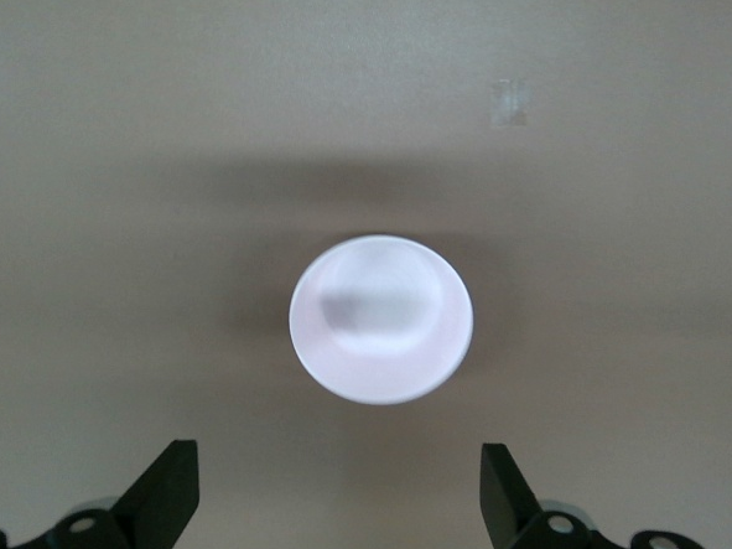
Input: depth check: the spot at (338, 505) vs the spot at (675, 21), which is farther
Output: the spot at (338, 505)
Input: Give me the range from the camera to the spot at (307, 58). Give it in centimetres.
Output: 30.4 centimetres
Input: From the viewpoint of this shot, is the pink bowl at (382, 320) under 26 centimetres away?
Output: no
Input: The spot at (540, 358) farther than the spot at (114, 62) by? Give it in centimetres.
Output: 7.0 centimetres
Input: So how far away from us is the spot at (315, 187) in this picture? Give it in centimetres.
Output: 33.2 centimetres
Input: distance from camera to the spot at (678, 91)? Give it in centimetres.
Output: 30.9 centimetres
